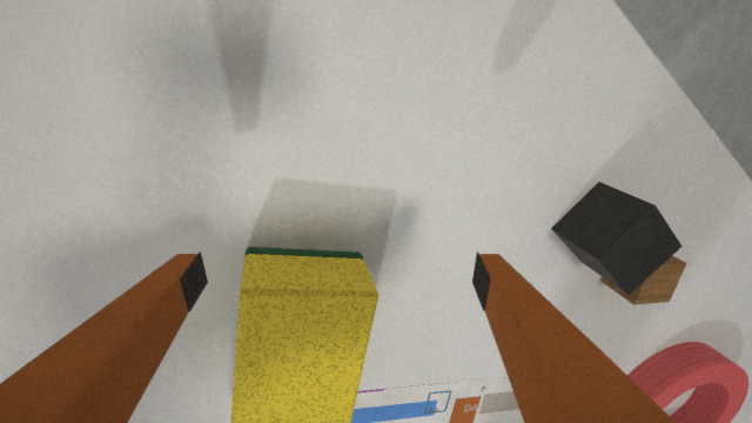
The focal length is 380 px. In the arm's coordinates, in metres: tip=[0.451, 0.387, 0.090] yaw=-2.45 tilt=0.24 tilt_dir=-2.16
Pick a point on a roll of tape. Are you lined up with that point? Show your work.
Roll of tape: at (689, 373)
Where the gripper would land: (321, 206)
Gap right in the picture ~ 0.257 m
Gap up in the picture ~ -0.148 m
Picture right, in the arm's axes = (cos(yaw), sin(yaw)) = (cos(-2.45), sin(-2.45)) = (-0.770, -0.638)
Picture up, in the arm's axes = (-sin(yaw), cos(yaw)) = (0.638, -0.770)
Move = gap right * picture right + gap up * picture up = 0.257 * (-0.770, -0.638) + (-0.148) * (0.638, -0.770) = (-0.292, -0.050) m
Target = tip + move = (0.451, 0.387) + (-0.292, -0.050) = (0.159, 0.337) m
Distance to move = sqrt((-0.292)**2 + (-0.050)**2) = 0.296 m
Lined up (within 0.02 m)? 0.296 >= 0.02, so no
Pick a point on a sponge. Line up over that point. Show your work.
Sponge: at (301, 335)
Where the gripper would land: (321, 206)
Gap right in the picture ~ -0.016 m
Gap up in the picture ~ -0.044 m
Picture right, in the arm's axes = (cos(yaw), sin(yaw)) = (cos(-2.45), sin(-2.45)) = (-0.770, -0.638)
Picture up, in the arm's axes = (-sin(yaw), cos(yaw)) = (0.638, -0.770)
Move = gap right * picture right + gap up * picture up = -0.016 * (-0.770, -0.638) + (-0.044) * (0.638, -0.770) = (-0.016, 0.044) m
Target = tip + move = (0.451, 0.387) + (-0.016, 0.044) = (0.435, 0.431) m
Distance to move = sqrt((-0.016)**2 + 0.044**2) = 0.047 m
Lined up already (within 0.02 m)? 0.047 >= 0.02, so no
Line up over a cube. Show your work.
Cube: at (617, 236)
Where the gripper would land: (321, 206)
Gap right in the picture ~ 0.142 m
Gap up in the picture ~ -0.016 m
Picture right, in the arm's axes = (cos(yaw), sin(yaw)) = (cos(-2.45), sin(-2.45)) = (-0.770, -0.638)
Picture up, in the arm's axes = (-sin(yaw), cos(yaw)) = (0.638, -0.770)
Move = gap right * picture right + gap up * picture up = 0.142 * (-0.770, -0.638) + (-0.016) * (0.638, -0.770) = (-0.120, -0.078) m
Target = tip + move = (0.451, 0.387) + (-0.120, -0.078) = (0.331, 0.309) m
Distance to move = sqrt((-0.120)**2 + (-0.078)**2) = 0.143 m
Lined up already (within 0.02 m)? 0.143 >= 0.02, so no
